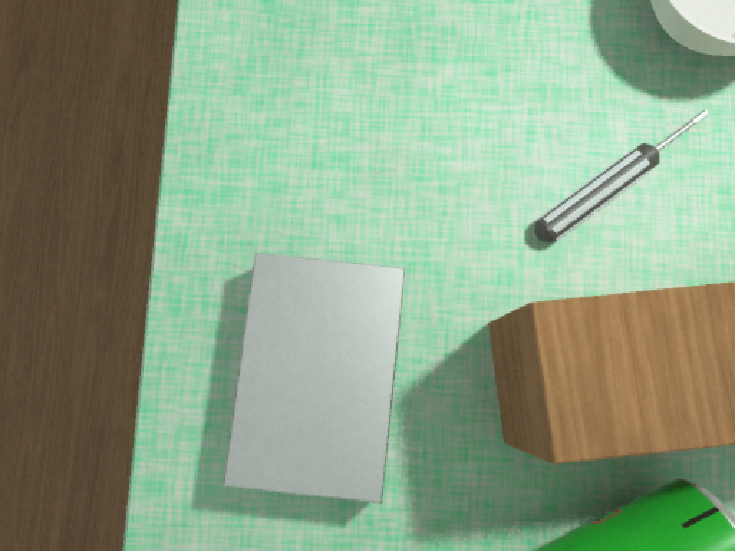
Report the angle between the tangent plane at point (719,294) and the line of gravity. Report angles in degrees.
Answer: 90°.
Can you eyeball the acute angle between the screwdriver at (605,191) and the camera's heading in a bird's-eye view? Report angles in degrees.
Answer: 52°.
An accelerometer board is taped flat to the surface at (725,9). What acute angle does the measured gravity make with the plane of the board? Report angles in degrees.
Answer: 90°.
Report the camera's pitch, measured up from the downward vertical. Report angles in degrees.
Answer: 9°.
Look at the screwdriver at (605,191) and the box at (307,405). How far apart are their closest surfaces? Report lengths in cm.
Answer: 7.5 centimetres.
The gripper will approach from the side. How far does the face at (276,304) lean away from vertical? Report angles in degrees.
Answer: 90°.
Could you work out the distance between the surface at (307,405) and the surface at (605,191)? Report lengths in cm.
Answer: 19.0 centimetres.
